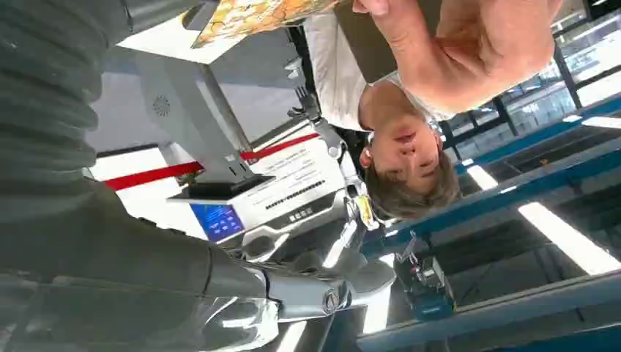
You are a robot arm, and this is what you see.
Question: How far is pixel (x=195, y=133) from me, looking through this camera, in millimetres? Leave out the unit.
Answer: 1464

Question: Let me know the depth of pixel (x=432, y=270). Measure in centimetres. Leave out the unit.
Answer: 221.3

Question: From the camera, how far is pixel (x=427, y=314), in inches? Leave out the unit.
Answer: 86.4

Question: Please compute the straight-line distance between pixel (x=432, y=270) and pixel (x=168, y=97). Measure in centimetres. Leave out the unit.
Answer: 197.0

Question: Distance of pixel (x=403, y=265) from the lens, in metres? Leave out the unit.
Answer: 2.465

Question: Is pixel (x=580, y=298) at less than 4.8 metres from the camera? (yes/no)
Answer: yes

